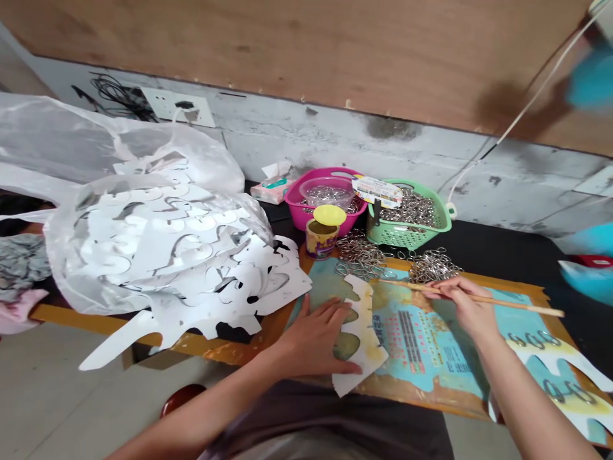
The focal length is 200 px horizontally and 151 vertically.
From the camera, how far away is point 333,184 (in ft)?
2.002

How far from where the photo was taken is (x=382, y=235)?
457 millimetres

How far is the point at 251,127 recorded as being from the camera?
1.921ft

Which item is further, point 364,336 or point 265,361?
point 364,336

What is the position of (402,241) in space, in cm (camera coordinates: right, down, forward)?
(23.5, 3.7, 45.7)

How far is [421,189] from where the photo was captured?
0.549 m

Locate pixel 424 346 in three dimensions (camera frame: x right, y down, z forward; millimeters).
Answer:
(202, 266, 311)

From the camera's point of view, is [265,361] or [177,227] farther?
[177,227]

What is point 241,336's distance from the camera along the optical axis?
33.5 centimetres

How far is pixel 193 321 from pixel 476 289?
455 millimetres

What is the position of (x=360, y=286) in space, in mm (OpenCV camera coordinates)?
(114, 156, 402)

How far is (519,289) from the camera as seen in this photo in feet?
1.291

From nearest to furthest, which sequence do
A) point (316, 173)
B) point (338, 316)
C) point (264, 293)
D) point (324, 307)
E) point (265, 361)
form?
1. point (265, 361)
2. point (338, 316)
3. point (324, 307)
4. point (264, 293)
5. point (316, 173)

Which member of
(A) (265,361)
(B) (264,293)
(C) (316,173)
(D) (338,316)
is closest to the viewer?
(A) (265,361)

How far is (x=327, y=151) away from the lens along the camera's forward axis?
1.860ft

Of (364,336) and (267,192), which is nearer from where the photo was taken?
(364,336)

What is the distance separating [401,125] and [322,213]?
34.4 cm

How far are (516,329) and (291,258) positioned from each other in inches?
19.51

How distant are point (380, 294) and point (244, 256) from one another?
0.287 m

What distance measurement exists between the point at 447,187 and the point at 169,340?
743 mm

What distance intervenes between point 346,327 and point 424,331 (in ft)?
0.470

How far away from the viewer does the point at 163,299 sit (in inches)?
13.46

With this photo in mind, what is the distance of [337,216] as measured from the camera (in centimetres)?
39.4
